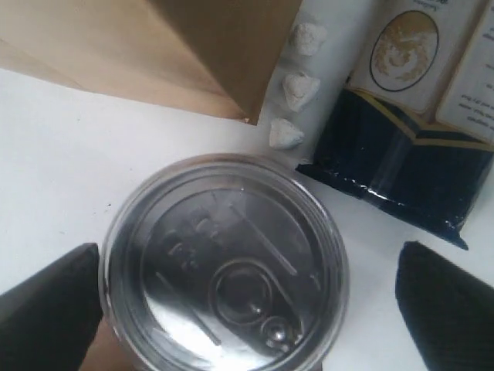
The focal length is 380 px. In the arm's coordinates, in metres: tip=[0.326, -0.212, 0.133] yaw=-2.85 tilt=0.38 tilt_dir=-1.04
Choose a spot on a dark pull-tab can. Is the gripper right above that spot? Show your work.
Dark pull-tab can: pixel (223, 270)
Going straight down, the gripper lands at: (251, 269)
Error right in the picture ≈ -0.009 m
Error up in the picture ≈ -0.001 m
Picture right, in the arm's axes = (cos(yaw), sin(yaw)) = (cos(-2.85), sin(-2.85)) = (-0.958, -0.287)
Picture up, in the arm's axes = (-sin(yaw), cos(yaw)) = (0.287, -0.958)
Move = error right × picture right + error up × picture up = -0.009 × (-0.958, -0.287) + (-0.001) × (0.287, -0.958) = (0.008, 0.004) m
Goal = tip + move = (0.326, -0.212) + (0.008, 0.004) = (0.334, -0.208) m
Length of the move = √(0.008² + 0.004²) = 0.009 m
Lined up (within 0.02 m)? 0.009 < 0.02, so yes
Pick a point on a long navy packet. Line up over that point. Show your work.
Long navy packet: pixel (394, 154)
Going straight down, the gripper lands at: (251, 269)
Error right in the picture ≈ 0.069 m
Error up in the picture ≈ 0.039 m
Picture right, in the arm's axes = (cos(yaw), sin(yaw)) = (cos(-2.85), sin(-2.85)) = (-0.958, -0.287)
Picture up, in the arm's axes = (-sin(yaw), cos(yaw)) = (0.287, -0.958)
Move = error right × picture right + error up × picture up = 0.069 × (-0.958, -0.287) + 0.039 × (0.287, -0.958) = (-0.055, -0.057) m
Goal = tip + move = (0.326, -0.212) + (-0.055, -0.057) = (0.271, -0.269) m
Length of the move = √((-0.055)² + (-0.057)²) = 0.079 m
Lined up before the move (within 0.02 m)? 0.079 ≥ 0.02, so no
